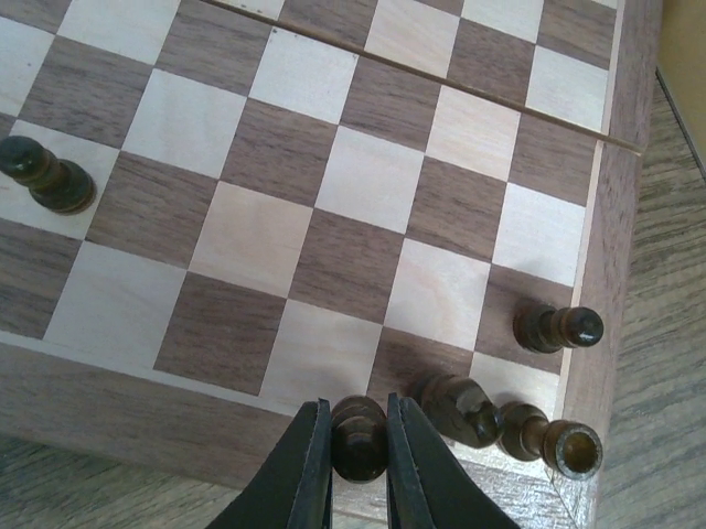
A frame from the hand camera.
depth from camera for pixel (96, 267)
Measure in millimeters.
124 millimeters or so.

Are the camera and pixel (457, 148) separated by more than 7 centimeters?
Yes.

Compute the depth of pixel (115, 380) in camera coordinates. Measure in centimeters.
Estimated at 12.0 centimeters.

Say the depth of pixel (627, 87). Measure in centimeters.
16.5 centimeters, roughly.

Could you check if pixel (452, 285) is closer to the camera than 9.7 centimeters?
No.

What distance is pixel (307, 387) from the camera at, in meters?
Looks like 0.128 meters.

